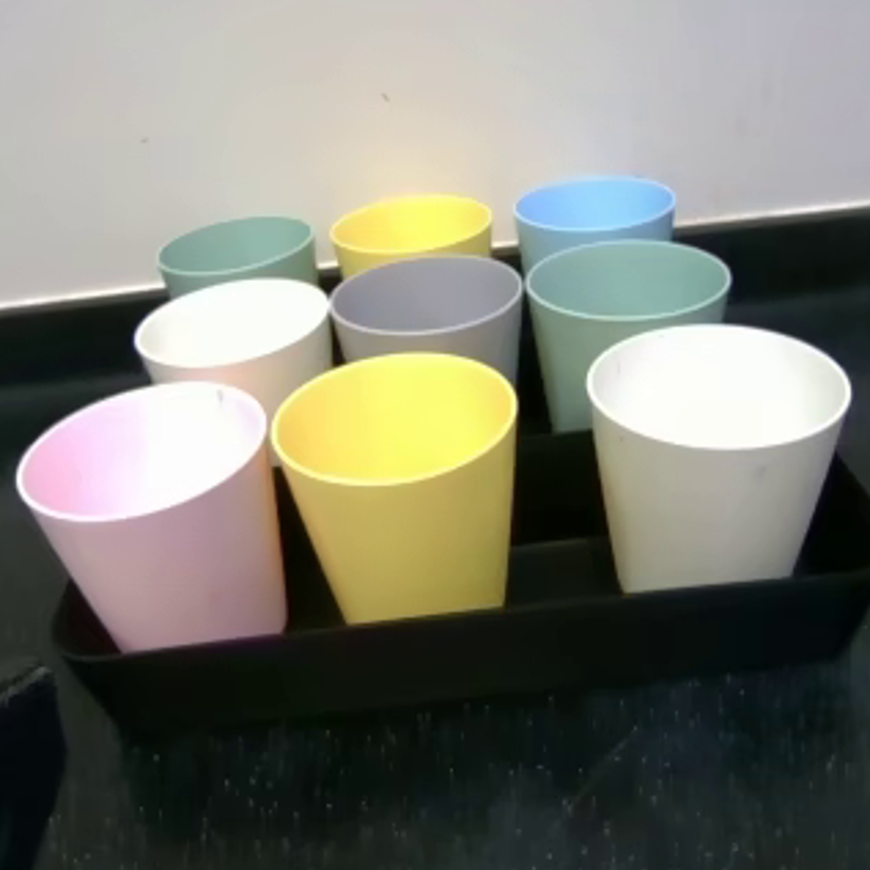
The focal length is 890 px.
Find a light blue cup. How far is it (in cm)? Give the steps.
Position in the image: (585, 209)
Edge pixels: (520, 232), (673, 196)
Size in the image = √((673 − 520)² + (232 − 196)²) = 157 px
Physical size ≈ 7.4 cm
Distance from the camera = focal length × physical size ÷ size in the image = 890 × 7.4 ÷ 157 = 41.9 cm
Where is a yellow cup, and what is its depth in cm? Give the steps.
Position in the image: (396, 426)
Edge pixels: (387, 355), (417, 614)
Size in the image = √((417 − 387)² + (614 − 355)²) = 261 px
Physical size ≈ 8.6 cm
Distance from the camera = focal length × physical size ÷ size in the image = 890 × 8.6 ÷ 261 = 29.3 cm
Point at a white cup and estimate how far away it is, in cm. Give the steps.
Position in the image: (720, 399)
Edge pixels: (712, 326), (738, 580)
Size in the image = √((738 − 712)² + (580 − 326)²) = 255 px
Physical size ≈ 8.5 cm
Distance from the camera = focal length × physical size ÷ size in the image = 890 × 8.5 ÷ 255 = 29.7 cm
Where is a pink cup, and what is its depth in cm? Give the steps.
Position in the image: (141, 473)
Edge pixels: (134, 390), (164, 647)
Size in the image = √((164 − 134)² + (647 − 390)²) = 259 px
Physical size ≈ 8.2 cm
Distance from the camera = focal length × physical size ÷ size in the image = 890 × 8.2 ÷ 259 = 28.2 cm
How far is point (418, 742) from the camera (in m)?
0.275
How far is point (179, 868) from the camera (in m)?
0.247
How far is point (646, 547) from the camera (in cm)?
27.4
